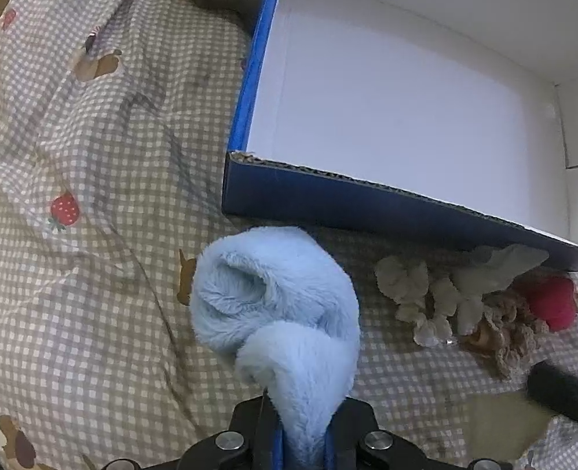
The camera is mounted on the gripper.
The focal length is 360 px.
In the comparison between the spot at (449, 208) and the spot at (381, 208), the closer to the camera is the spot at (449, 208).
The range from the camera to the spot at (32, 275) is 6.8 inches.
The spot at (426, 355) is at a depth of 8.0 inches.
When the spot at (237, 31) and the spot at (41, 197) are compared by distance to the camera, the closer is the spot at (41, 197).
